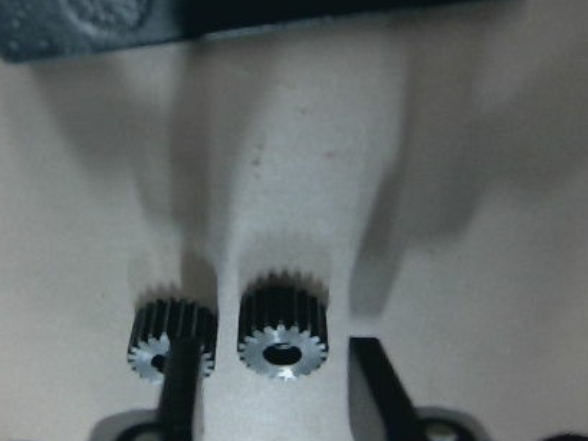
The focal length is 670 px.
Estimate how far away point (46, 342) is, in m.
0.18
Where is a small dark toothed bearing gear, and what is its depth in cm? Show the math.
Position in the image: (283, 345)
Edges: (283, 286), (283, 378)
Apparent size = 378 - 286 = 92 px
Real size ≈ 2.2 cm
Distance from the camera = focal length * real size / apparent size = 670 * 2.2 / 92 = 16.0 cm
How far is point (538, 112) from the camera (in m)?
0.13
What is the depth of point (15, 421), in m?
0.20
